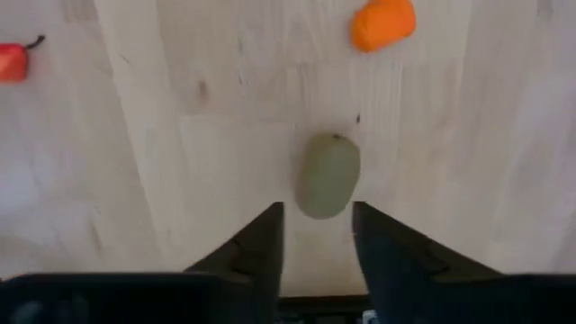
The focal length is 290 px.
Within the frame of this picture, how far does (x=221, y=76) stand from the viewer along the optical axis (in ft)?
0.771

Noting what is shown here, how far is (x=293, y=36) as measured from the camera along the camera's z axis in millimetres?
223

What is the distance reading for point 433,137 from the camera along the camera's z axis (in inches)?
9.81

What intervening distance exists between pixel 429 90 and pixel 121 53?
0.250 meters

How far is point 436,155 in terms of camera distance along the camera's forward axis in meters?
0.255

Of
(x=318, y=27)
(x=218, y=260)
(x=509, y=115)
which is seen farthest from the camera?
(x=509, y=115)

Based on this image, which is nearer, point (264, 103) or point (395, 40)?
point (395, 40)

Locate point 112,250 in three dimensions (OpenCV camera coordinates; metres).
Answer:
(-0.187, 0.092, 0.303)

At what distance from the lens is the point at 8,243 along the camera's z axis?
0.303m

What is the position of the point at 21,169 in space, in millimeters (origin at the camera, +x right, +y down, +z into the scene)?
(-254, 6, 271)

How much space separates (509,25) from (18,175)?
0.443m

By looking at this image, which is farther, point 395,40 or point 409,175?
point 409,175

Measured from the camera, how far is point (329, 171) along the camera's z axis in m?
0.218

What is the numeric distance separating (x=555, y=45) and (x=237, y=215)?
298mm

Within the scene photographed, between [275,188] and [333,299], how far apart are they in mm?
145

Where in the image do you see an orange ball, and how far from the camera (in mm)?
(382, 23), 188 mm

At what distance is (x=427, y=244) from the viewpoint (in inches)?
2.79

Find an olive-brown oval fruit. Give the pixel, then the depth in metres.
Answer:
[328, 175], 0.219 metres

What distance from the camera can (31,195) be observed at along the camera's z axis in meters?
0.281
